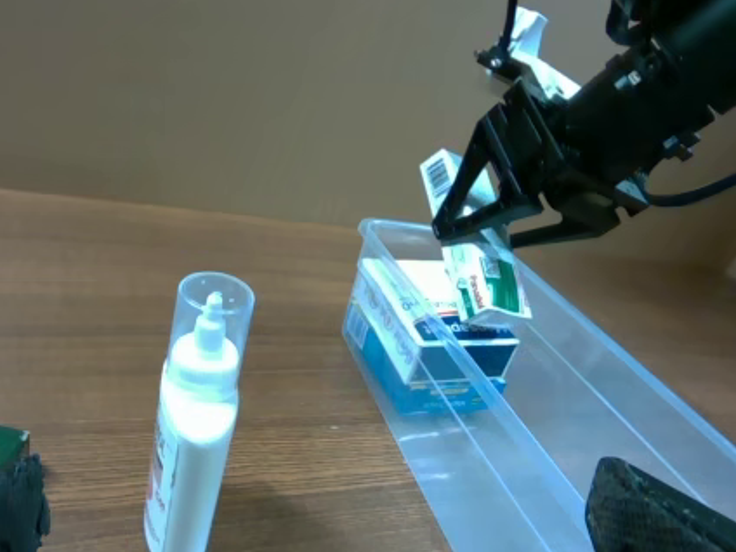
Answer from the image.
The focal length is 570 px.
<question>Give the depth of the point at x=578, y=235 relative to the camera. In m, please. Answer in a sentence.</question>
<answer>In this image, the depth of the point at x=578, y=235 is roughly 0.359 m.</answer>
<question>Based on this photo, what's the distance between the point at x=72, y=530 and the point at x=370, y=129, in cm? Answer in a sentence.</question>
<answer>The 3D distance between the point at x=72, y=530 and the point at x=370, y=129 comes to 49.3 cm.</answer>
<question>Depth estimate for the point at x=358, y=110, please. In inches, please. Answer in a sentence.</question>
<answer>The distance between the lens and the point at x=358, y=110 is 24.2 in.</answer>
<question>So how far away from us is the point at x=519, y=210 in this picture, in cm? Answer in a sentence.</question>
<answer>The distance between the lens and the point at x=519, y=210 is 32.3 cm.</answer>
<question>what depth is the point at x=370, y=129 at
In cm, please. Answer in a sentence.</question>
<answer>The point at x=370, y=129 has a depth from the camera of 63.1 cm.</answer>
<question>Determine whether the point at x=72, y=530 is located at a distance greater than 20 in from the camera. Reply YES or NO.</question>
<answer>NO</answer>
